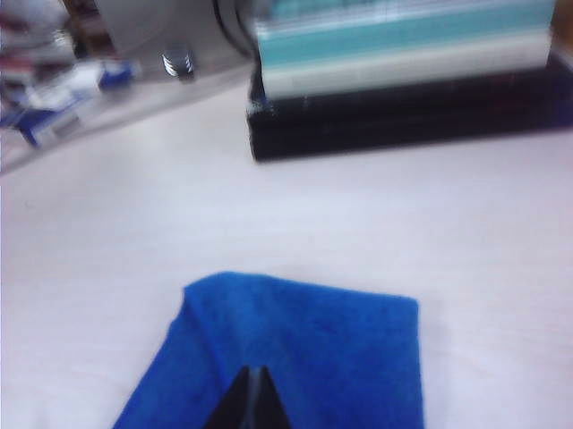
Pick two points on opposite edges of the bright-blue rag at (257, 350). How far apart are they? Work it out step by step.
True size ≈ 14.7 cm
Endpoints: (159, 350), (417, 350)
Size in the image = 417 - 159 = 258 px
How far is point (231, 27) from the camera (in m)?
0.57
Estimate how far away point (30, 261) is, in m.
0.34
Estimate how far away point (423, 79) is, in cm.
37.3
